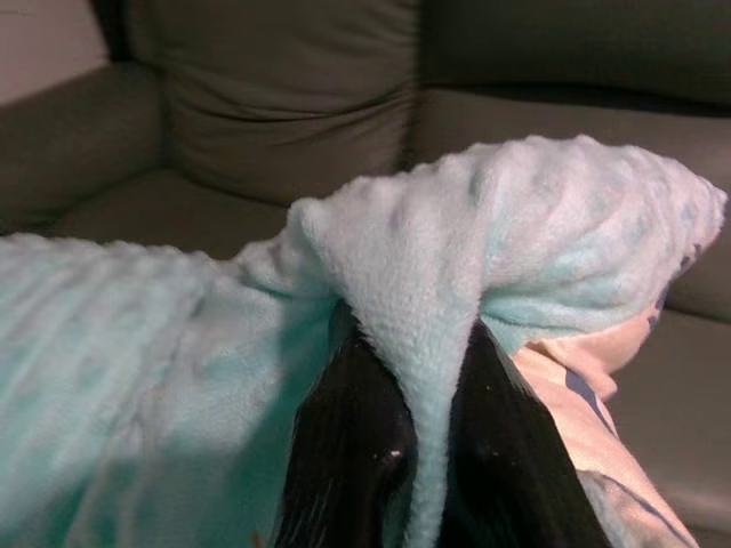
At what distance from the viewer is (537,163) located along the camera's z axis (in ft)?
0.35

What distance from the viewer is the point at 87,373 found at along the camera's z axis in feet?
0.41

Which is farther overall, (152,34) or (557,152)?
(152,34)

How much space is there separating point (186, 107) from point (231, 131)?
0.12m

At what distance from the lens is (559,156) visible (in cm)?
11.0

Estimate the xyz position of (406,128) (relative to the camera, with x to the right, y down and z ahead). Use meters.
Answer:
(0.068, -0.251, 0.811)

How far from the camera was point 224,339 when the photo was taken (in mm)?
115

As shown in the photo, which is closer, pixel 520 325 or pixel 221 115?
pixel 520 325

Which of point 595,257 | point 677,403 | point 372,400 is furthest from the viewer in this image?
point 677,403

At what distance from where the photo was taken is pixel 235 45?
31.60 inches

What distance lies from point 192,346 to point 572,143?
11.1 centimetres

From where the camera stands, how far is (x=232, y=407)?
0.11 m

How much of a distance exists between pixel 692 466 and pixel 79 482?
0.53m

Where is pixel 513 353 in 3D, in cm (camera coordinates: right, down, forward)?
(3.5, 1.9, 11.3)

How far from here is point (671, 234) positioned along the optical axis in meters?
0.13

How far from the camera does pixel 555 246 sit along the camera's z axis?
0.10 metres

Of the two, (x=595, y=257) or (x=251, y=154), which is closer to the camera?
(x=595, y=257)

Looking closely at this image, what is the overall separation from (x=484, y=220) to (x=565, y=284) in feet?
0.12

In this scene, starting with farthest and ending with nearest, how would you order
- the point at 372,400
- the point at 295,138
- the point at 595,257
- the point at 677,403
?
the point at 295,138 → the point at 677,403 → the point at 595,257 → the point at 372,400

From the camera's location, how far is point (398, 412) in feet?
0.20

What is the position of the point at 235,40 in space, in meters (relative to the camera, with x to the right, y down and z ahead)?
(-0.225, -0.400, 0.800)

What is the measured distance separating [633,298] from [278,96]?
79.4cm

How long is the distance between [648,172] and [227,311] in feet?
0.39
